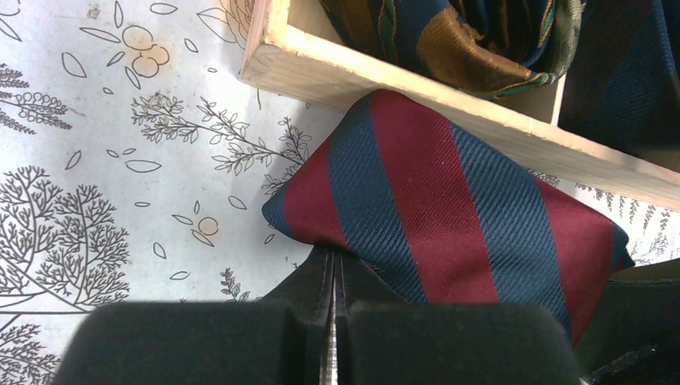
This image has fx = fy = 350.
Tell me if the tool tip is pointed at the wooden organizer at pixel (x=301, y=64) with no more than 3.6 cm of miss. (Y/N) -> N
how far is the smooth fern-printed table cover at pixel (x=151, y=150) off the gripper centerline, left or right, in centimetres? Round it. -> 7 cm to the left
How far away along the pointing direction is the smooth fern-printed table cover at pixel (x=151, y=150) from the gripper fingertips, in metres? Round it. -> 0.01 m
